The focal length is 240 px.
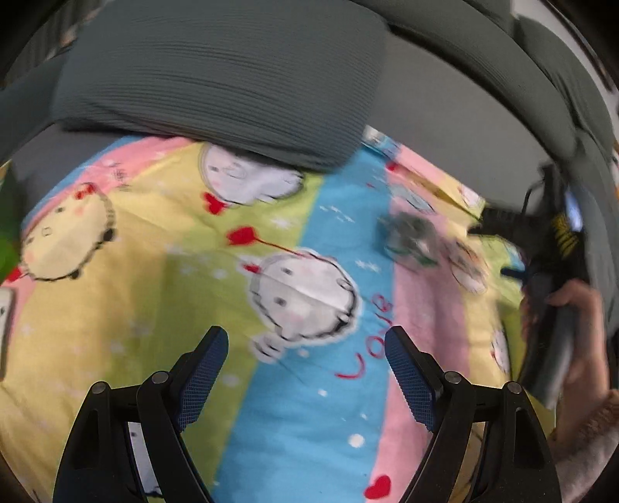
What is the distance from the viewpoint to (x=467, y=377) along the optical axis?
21.1cm

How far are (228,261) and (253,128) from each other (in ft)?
0.626

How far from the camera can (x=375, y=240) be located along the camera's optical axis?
0.303 m

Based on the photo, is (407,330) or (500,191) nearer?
(407,330)

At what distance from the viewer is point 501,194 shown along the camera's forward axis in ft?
1.508

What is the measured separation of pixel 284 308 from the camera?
0.206m

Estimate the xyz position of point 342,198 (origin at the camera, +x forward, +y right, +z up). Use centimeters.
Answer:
(33.8, 5.3, 9.7)

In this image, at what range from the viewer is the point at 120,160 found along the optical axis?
227 millimetres

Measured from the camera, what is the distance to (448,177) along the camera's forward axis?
0.466 meters

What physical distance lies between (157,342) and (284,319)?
0.371 feet

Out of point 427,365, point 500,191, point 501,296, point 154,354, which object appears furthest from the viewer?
point 500,191

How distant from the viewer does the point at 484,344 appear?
24.5cm

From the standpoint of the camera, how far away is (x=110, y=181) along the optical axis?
0.673ft

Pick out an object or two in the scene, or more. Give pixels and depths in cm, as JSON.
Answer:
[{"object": "blurred grey-green packet", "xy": [411, 242], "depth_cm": 25.3}, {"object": "striped sheet", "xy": [185, 310], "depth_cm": 18.5}]

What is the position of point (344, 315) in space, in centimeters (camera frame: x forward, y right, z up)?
(22.1, 3.6, -4.8)

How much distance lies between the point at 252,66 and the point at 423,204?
387mm

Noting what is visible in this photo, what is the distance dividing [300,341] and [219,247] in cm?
12.1

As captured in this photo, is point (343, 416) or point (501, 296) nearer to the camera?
point (343, 416)
